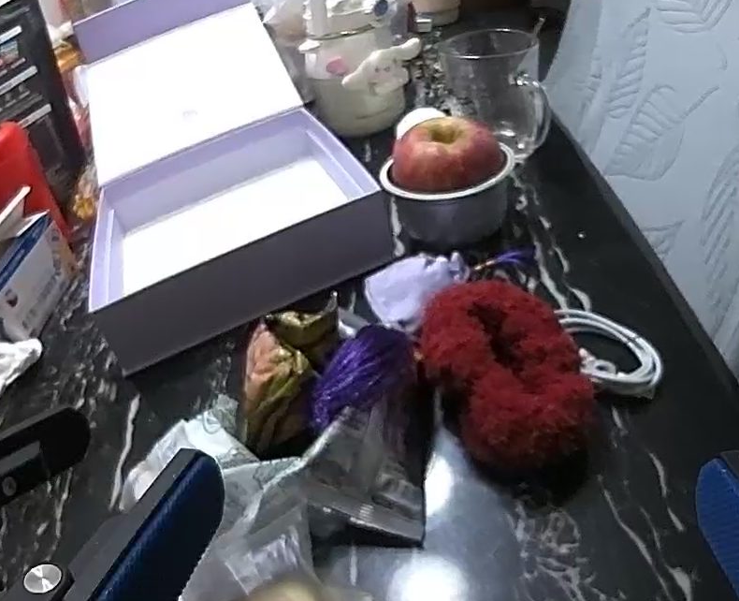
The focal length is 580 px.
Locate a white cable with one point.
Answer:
(614,361)

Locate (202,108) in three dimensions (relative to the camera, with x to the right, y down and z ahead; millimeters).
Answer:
(-179, -197, 563)

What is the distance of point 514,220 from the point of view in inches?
17.00

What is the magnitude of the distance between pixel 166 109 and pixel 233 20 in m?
0.160

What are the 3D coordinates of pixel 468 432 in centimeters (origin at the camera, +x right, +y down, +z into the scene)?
(4.6, 6.2, 26.5)

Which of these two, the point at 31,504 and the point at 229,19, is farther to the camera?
the point at 229,19

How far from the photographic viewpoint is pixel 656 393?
28.2cm

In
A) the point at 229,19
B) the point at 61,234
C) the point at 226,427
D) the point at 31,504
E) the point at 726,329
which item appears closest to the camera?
the point at 226,427

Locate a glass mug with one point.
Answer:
(497, 85)

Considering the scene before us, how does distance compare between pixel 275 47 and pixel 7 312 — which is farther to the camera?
pixel 275 47

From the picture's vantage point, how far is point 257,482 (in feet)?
0.825

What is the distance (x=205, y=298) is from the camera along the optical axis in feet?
1.266

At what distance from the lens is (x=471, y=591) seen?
0.228 metres

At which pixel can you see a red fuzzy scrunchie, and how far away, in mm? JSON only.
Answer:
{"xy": [506, 371], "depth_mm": 257}

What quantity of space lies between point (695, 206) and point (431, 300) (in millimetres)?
303

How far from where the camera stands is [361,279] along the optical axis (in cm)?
41.7

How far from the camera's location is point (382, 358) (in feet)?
0.920

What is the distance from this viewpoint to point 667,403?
275 mm

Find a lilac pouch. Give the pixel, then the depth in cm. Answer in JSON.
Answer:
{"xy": [408, 286], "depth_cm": 33.2}

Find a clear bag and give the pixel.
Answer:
(277, 600)

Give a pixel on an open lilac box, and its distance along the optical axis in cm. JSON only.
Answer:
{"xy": [230, 216], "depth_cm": 52.5}

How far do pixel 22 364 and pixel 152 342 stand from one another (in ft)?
0.435

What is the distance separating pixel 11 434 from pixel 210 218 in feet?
1.362
